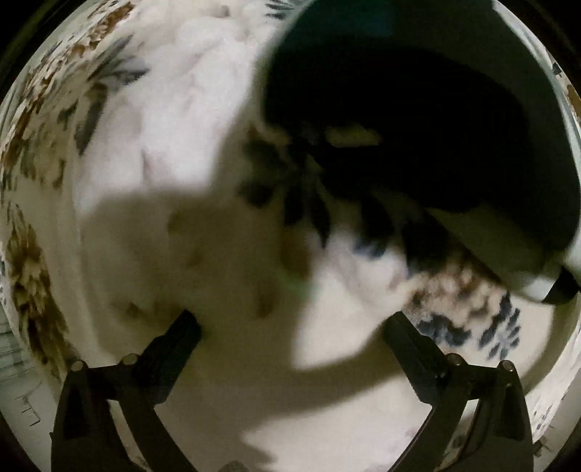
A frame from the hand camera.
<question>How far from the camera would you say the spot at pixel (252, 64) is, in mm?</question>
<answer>71 mm</answer>
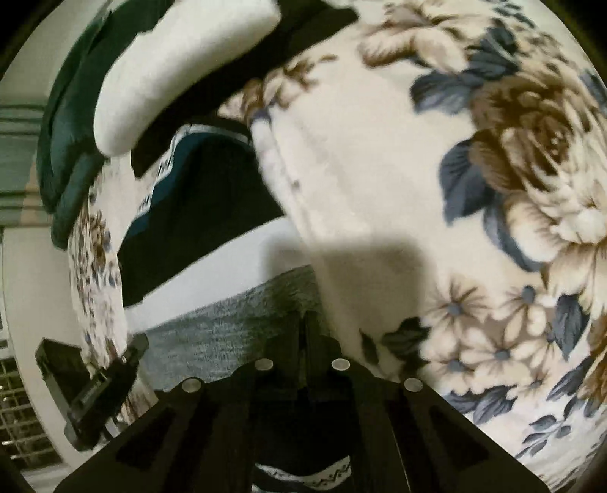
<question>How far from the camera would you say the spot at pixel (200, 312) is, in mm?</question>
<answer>181 mm</answer>
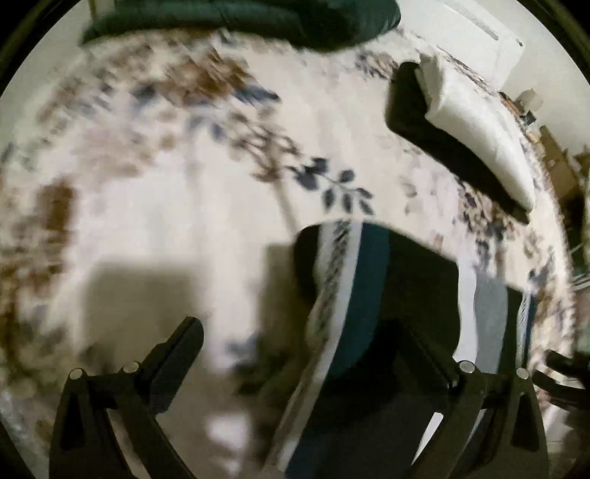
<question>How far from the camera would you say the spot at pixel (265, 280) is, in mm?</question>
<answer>165 mm</answer>
